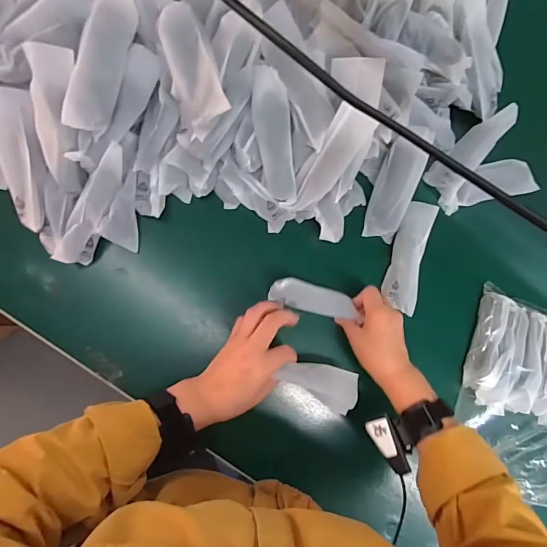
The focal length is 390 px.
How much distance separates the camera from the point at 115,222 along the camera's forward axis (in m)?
0.502

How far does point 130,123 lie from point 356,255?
326 millimetres

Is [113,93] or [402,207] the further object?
[402,207]

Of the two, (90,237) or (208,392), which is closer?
(208,392)

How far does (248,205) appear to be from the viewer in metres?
0.529

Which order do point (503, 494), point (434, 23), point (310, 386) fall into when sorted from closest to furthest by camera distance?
point (503, 494) → point (310, 386) → point (434, 23)

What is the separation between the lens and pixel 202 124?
1.453ft

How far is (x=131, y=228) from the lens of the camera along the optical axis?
0.516m

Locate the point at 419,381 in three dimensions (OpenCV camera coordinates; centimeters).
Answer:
(16.9, 12.5, 43.2)

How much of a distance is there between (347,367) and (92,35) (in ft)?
1.591

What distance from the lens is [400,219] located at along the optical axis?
0.543 metres

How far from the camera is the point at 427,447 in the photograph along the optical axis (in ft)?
1.283

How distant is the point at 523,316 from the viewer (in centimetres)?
53.0

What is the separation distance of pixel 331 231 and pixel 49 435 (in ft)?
1.245

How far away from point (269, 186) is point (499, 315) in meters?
0.367

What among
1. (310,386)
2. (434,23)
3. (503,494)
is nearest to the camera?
(503,494)

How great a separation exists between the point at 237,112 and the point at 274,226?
144mm

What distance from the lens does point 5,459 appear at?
0.979ft

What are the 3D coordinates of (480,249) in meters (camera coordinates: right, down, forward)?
(0.338, -0.038, 0.617)

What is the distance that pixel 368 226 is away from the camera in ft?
1.829

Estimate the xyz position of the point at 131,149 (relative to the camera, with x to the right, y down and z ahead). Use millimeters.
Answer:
(-169, -147, 497)

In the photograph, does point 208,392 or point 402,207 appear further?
point 402,207

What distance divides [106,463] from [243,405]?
14.1cm
